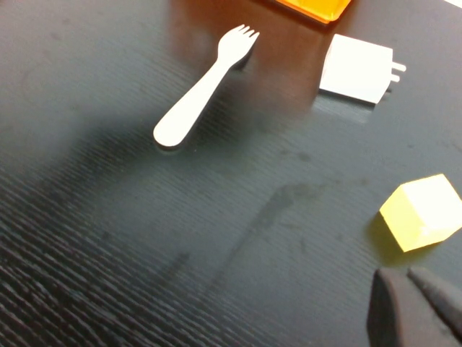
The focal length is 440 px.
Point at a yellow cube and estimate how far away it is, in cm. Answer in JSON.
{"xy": [422, 212], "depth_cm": 29.0}
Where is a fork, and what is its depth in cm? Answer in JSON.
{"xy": [236, 43], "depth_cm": 40.3}
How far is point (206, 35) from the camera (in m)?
0.41
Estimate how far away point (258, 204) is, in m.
0.32
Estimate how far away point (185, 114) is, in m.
0.35
